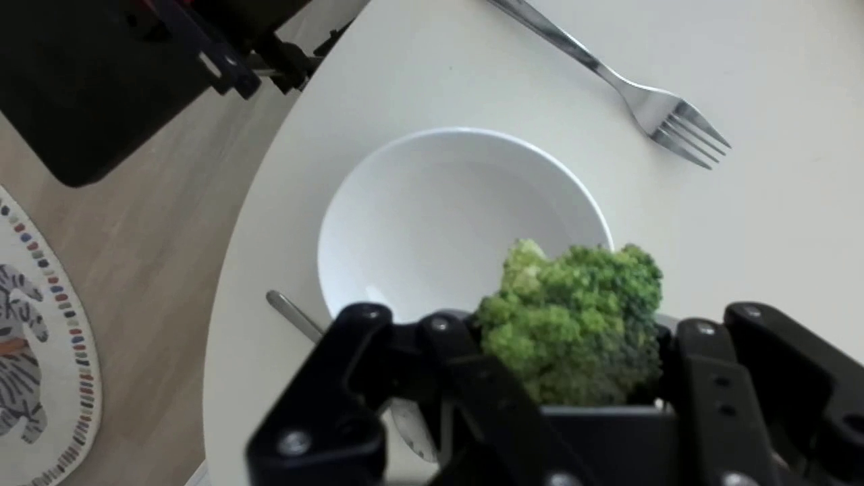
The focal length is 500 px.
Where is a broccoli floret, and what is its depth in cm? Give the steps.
Pixel: (565, 321)
Opposite edges: (476, 321), (653, 324)
Size in pixels = √((653 - 476)² + (324 - 321)²) = 177 px
True size ≈ 4.4 cm
Depth = focal length · true size / size in pixels = 500 · 4.4 / 177 = 12.4 cm
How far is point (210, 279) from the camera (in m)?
1.338
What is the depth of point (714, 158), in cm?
30.7
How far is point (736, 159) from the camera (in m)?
0.305
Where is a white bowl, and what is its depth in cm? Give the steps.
Pixel: (457, 190)
Opposite edges: (319, 276), (564, 166)
Size in pixels = √((564 - 319)² + (276 - 166)²) = 269 px
True size ≈ 16.9 cm
Depth = focal length · true size / size in pixels = 500 · 16.9 / 269 = 31.4 cm
